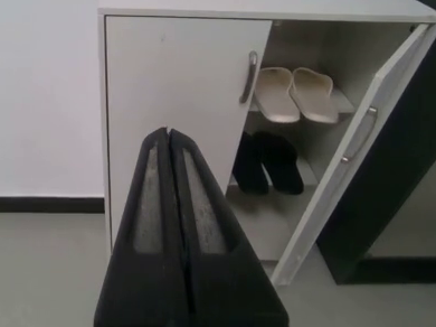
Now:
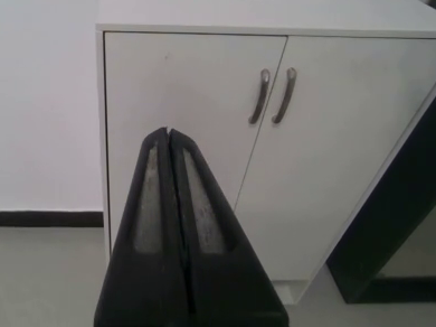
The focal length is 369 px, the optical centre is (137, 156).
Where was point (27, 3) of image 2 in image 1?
out of view
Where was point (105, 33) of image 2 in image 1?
[106, 16]
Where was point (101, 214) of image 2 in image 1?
[102, 200]
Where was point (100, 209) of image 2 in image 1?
[101, 196]
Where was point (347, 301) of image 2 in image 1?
[337, 282]
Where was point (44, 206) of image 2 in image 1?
[47, 192]
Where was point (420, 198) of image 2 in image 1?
[403, 178]
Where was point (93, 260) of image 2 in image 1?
[94, 243]
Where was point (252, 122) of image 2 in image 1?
[242, 102]
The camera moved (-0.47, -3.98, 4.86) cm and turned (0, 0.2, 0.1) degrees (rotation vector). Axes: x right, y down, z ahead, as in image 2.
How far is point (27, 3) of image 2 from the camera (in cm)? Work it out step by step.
In image 1: out of view, so can't triangulate
Depth by eye ≈ 74.3 cm
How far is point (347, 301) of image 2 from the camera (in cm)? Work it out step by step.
In image 1: (337, 282)
Lens distortion: small
Without the rotation = (337, 282) rotated by (0, -0.2, -0.1) degrees = (336, 281)
Disparity in y = 281 - 301 = -20 px
Pixels from centre = 281 - 156 = 125 px
Depth = (focal length · move down - pixels from centre · move ahead) / disparity = (369 · (-3.98) - 125 · 4.86) / (-20) = (-1468.62 - 607.5) / (-20) = -2076.12 / (-20) = 103.8 cm
